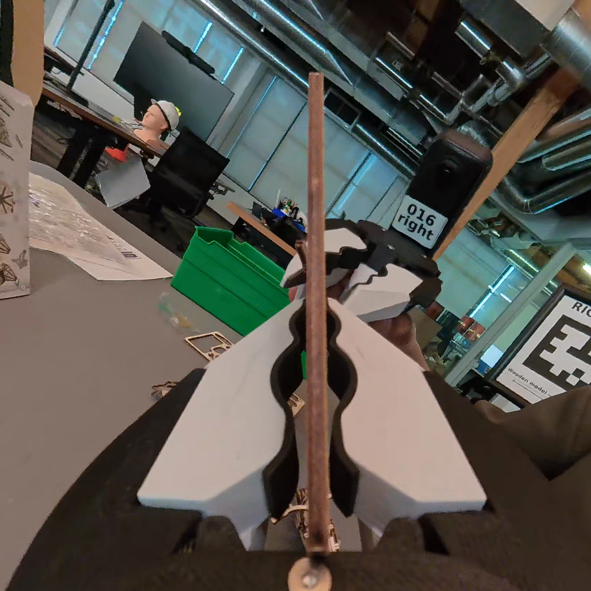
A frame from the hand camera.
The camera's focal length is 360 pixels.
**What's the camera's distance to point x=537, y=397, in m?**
0.795

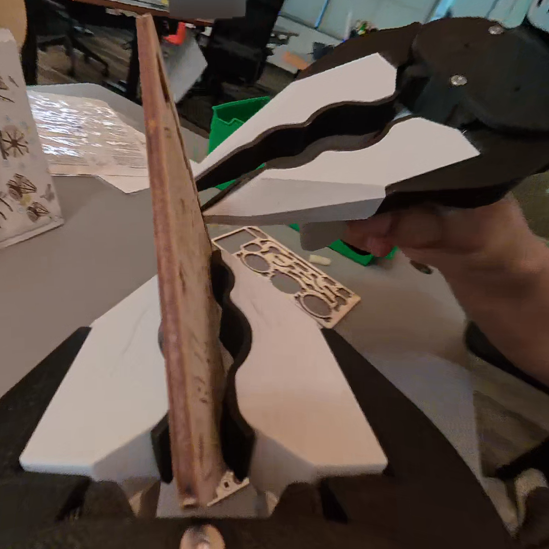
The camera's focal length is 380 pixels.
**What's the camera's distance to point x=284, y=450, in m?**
0.066

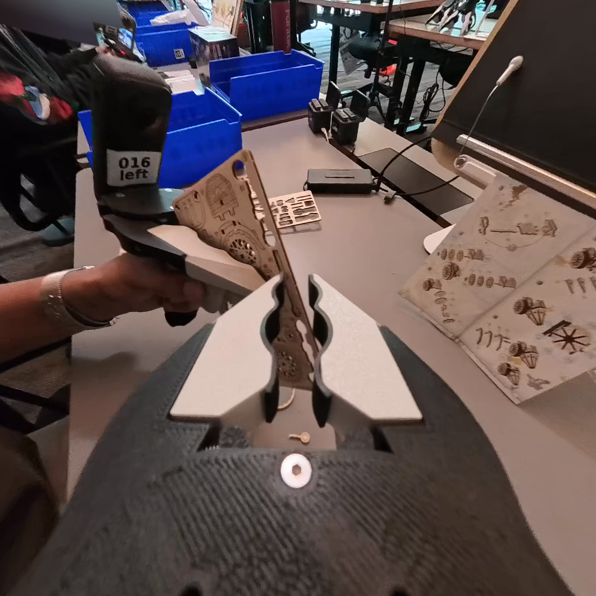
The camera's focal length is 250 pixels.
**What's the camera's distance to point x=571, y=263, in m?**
0.221

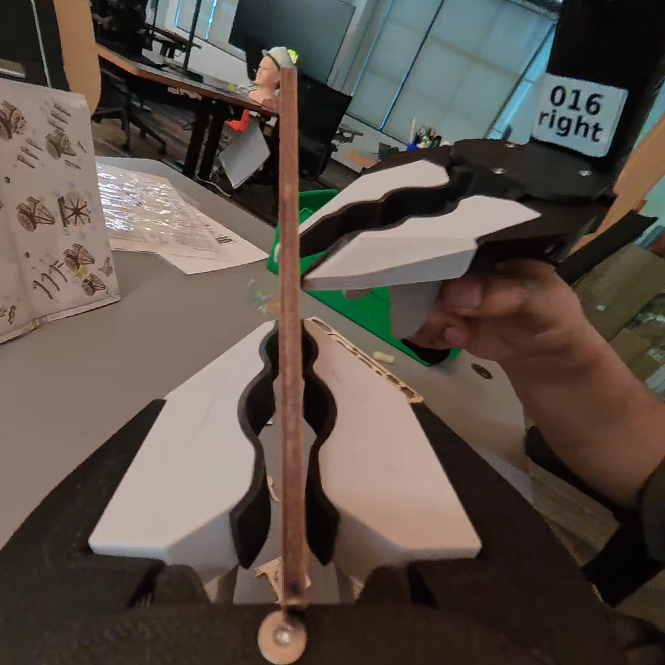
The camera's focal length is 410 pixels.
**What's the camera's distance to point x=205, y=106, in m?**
2.597

